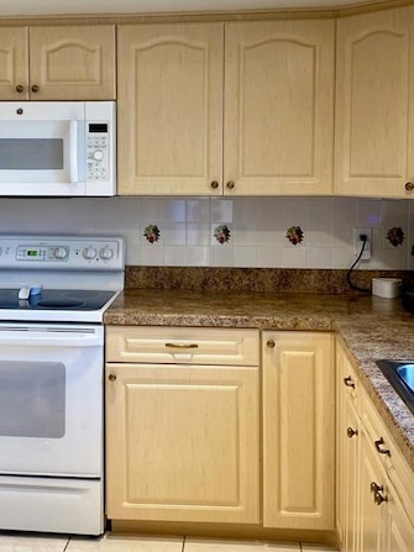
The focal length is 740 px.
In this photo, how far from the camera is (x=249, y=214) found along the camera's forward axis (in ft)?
10.8

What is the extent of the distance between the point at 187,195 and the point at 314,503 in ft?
4.24

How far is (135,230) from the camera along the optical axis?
3.32m

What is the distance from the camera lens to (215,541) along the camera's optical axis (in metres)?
2.97

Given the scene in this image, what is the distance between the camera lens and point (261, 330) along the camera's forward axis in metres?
2.83

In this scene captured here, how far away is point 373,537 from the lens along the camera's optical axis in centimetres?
206

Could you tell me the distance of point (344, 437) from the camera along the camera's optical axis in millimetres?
2690

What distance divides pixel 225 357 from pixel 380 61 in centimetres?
127

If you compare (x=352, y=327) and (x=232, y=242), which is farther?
(x=232, y=242)

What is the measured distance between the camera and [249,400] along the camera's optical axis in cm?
287

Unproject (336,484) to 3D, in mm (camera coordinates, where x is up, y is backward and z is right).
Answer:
(-760, -2850, 471)

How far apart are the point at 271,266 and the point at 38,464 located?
1.29m

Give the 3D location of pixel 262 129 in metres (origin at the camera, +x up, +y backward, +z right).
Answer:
(0.60, -2.97, 0.22)

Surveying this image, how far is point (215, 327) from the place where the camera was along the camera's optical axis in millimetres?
2827

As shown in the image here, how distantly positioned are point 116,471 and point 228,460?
0.43 meters

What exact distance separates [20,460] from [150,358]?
0.64 meters

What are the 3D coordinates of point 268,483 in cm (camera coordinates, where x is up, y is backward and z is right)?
(-78, -291, 23)

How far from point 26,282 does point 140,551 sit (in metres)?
1.22

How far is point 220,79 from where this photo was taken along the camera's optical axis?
295 cm
